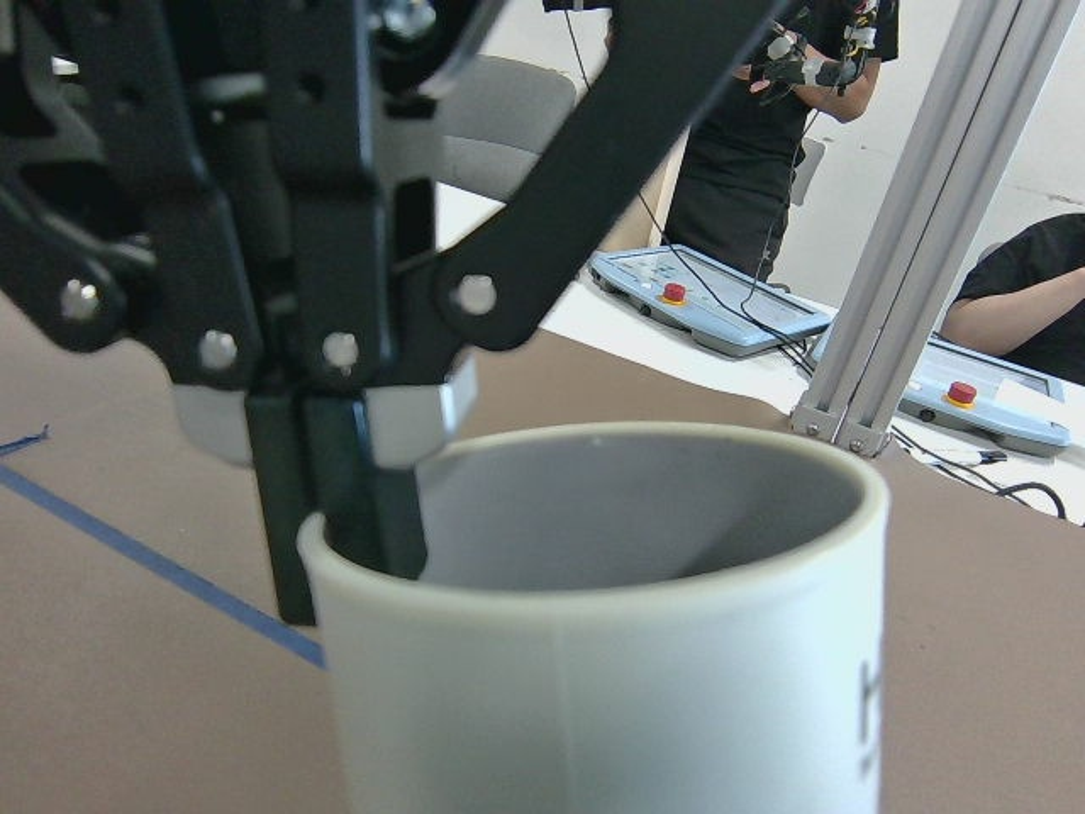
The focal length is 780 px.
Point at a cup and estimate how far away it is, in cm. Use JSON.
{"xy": [638, 626], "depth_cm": 7.8}
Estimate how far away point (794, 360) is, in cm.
100.5
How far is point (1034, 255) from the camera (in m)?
1.410
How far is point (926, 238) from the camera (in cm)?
51.1
